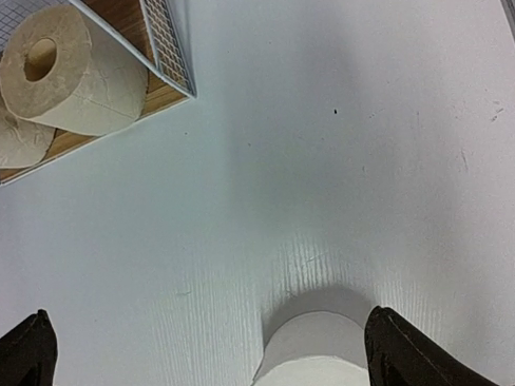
I'm aiming for the loose roll located at (319, 370): left or right from here? Use a full sentence. With the gripper as reference, the loose roll located at (319, 370) sits to the right.
Tell me whether the jaws would still fall short of the loose roll located at (319, 370) once pushed 40 mm along their axis. yep
need the TCP aimed at the loose roll located at (319, 370), camera frame up or down? Use a full sentence. To line up on the loose roll located at (319, 370), the camera view shows the gripper should go down.
